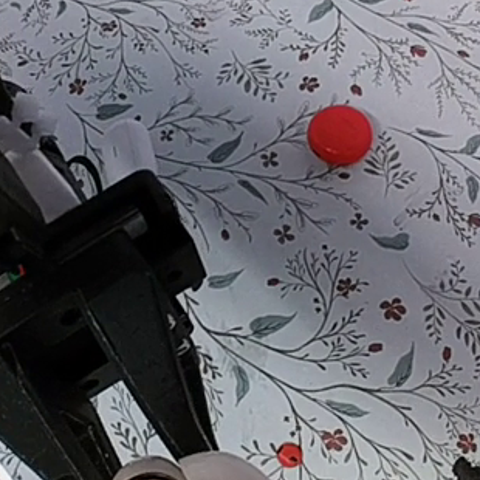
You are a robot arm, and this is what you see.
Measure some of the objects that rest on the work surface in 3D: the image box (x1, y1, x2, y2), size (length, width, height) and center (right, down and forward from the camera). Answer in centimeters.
red round object: [308, 105, 375, 166], [4.7, 4.4, 2.0], [7.6, -7.6, 38.7] cm

